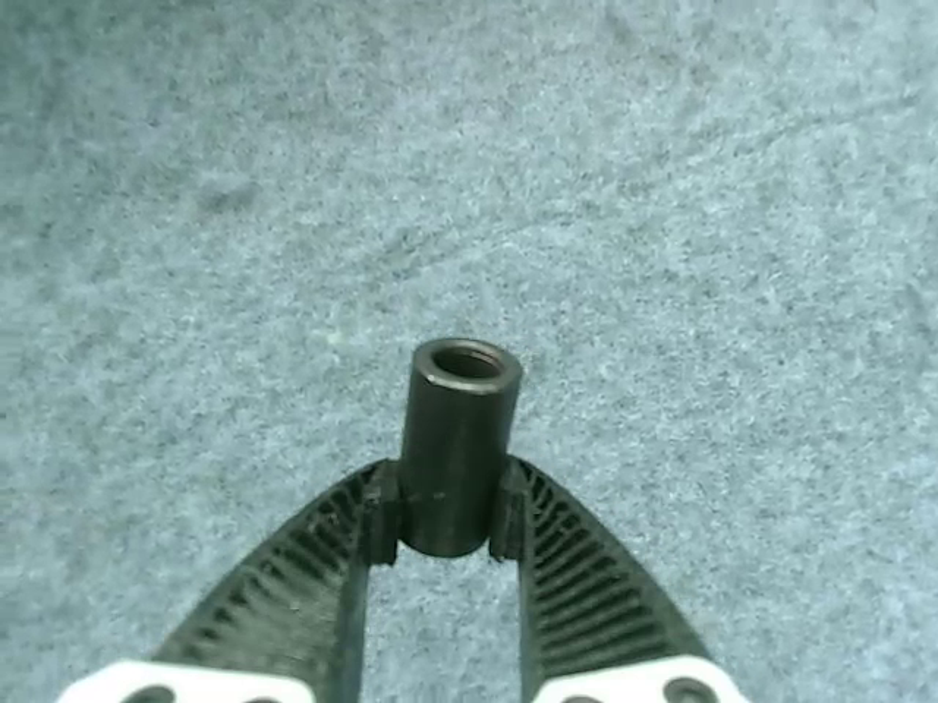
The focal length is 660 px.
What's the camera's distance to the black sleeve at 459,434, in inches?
4.2 in.
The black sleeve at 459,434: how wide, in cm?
1.8 cm.
